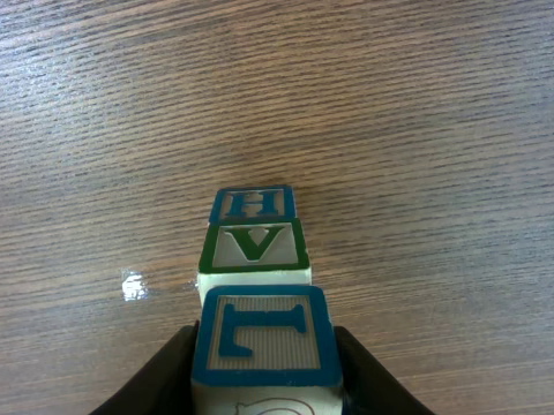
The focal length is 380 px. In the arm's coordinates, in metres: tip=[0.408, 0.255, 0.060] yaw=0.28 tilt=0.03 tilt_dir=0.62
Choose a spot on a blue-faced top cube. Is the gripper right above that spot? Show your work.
Blue-faced top cube: pixel (246, 205)
Going straight down, the gripper lands at: (259, 223)
Gap right in the picture ≈ -0.005 m
Gap up in the picture ≈ 0.016 m
Picture right, in the arm's axes = (cos(yaw), sin(yaw)) = (cos(0.28), sin(0.28)) = (0.961, 0.276)
Picture up, in the arm's axes = (-sin(yaw), cos(yaw)) = (-0.276, 0.961)
Move = gap right × picture right + gap up × picture up = -0.005 × (0.961, 0.276) + 0.016 × (-0.276, 0.961) = (-0.009, 0.014) m
Goal = tip + move = (0.408, 0.255) + (-0.009, 0.014) = (0.399, 0.269) m
Length of the move = √((-0.009)² + 0.014²) = 0.017 m
Lined up (within 0.02 m)? 0.017 < 0.02, so yes
